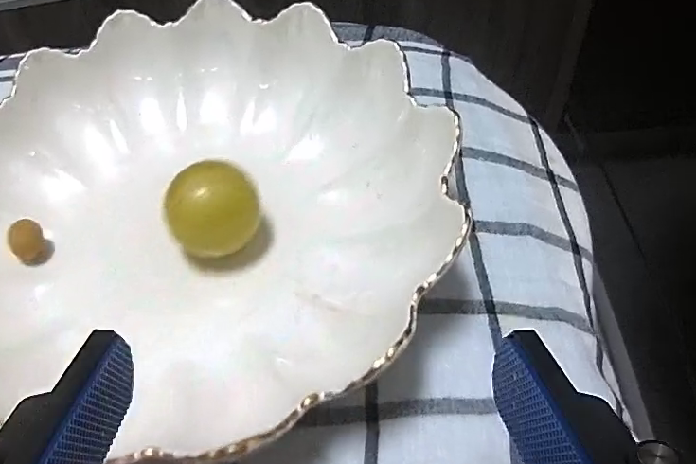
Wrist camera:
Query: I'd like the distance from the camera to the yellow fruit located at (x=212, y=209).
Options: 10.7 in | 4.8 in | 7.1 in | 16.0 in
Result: 10.7 in
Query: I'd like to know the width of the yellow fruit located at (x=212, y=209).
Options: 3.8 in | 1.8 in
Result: 1.8 in
